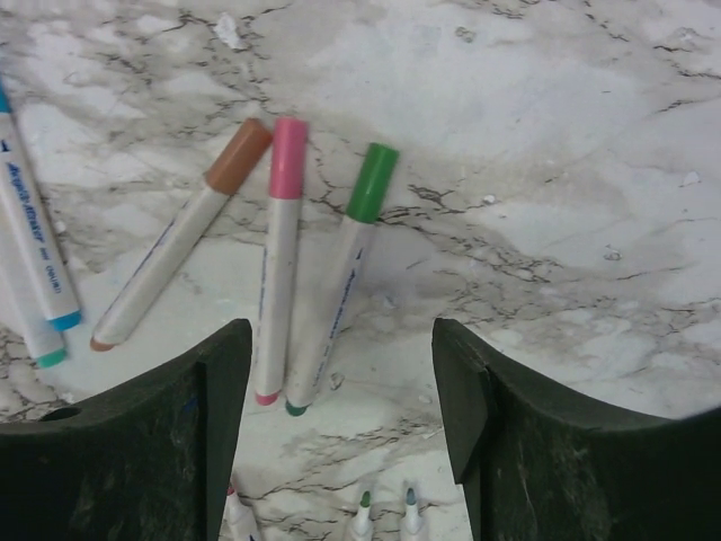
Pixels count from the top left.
Question: Sliding a ruler held flat across the picture from its top edge downward, which of the pink cap at (291, 130) or the white pen at (28, 220) does the ruler reach first?
Answer: the pink cap

Question: If a robot misplaced the white pen at (28, 220) onto the pink cap at (291, 130)'s location, which direction in the image fixes it, right or left?
Answer: left

Question: To keep clear of the white pen at (28, 220), should the operator jog the gripper to the right or left, as seen in the camera image?
Answer: right

Question: If this photo were turned upside down, which would then appear higher in it: the pink cap at (291, 130) or the white pen at (28, 220)?
Answer: the white pen

